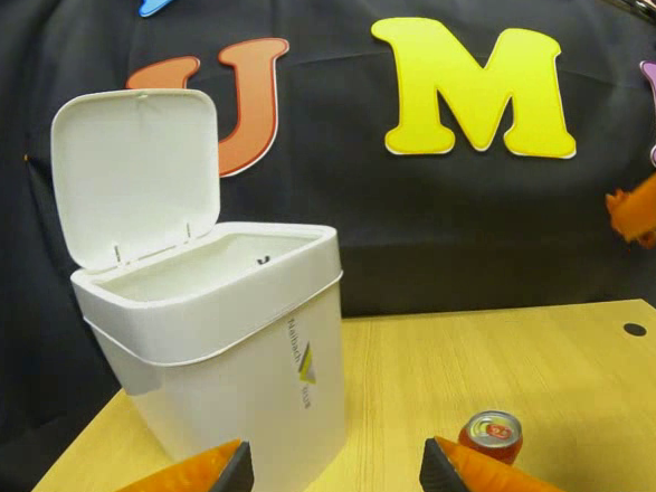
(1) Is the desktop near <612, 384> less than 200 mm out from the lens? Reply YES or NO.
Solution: NO
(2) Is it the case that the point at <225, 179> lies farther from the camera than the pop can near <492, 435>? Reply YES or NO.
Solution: YES
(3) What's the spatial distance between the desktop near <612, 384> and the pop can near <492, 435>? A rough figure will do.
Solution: Approx. 346 mm
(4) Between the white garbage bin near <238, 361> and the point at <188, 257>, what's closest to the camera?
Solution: The white garbage bin near <238, 361>
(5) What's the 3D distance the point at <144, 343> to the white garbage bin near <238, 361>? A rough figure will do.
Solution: Approx. 65 mm
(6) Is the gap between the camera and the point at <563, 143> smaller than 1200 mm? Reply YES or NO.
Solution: YES
